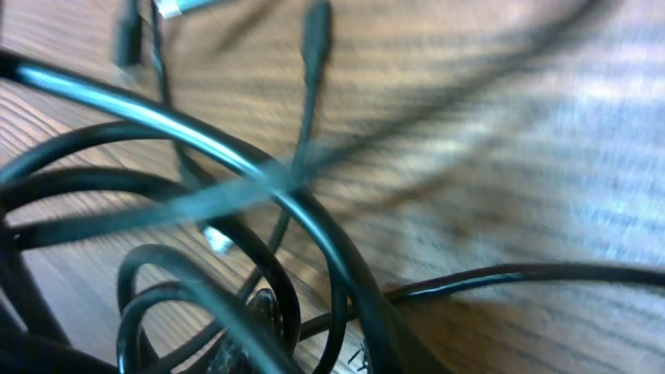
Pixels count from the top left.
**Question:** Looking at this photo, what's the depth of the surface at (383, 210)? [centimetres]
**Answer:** 11.6 cm.

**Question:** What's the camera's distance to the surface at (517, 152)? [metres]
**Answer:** Close to 0.100 m.

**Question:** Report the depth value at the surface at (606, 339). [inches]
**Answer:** Around 3.3 in.

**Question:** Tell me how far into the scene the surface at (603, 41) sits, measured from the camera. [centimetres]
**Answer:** 9.4 cm, roughly.

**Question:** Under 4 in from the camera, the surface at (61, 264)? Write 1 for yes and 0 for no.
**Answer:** 0

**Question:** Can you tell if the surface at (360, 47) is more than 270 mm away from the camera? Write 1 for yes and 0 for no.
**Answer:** 0

